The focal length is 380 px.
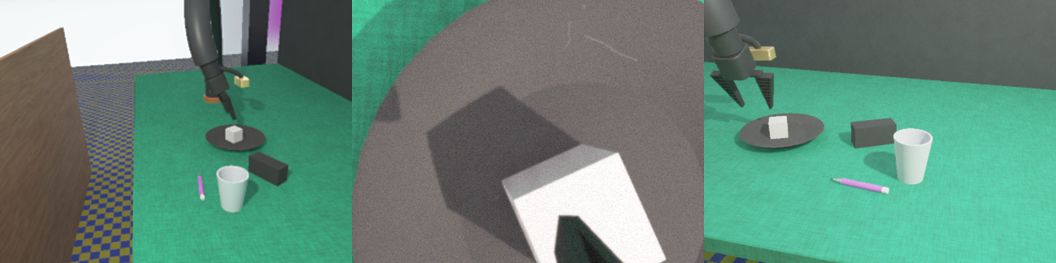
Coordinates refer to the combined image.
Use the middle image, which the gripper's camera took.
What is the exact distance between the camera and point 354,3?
0.490 feet

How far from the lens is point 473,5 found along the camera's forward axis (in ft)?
0.519

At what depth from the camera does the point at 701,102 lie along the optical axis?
0.167 m

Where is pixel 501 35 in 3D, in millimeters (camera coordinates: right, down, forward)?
(-10, -37, 145)

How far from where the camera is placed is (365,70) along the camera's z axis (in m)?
0.151

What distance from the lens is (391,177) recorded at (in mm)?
139

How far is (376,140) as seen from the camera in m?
0.134

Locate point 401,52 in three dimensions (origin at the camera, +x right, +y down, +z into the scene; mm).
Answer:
(-53, -33, 154)

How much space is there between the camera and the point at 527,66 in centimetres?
15.4

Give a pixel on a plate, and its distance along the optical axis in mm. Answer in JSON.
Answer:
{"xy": [551, 101], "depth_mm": 162}

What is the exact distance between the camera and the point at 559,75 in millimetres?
160

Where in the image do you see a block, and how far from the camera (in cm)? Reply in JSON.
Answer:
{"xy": [588, 196], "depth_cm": 12.7}
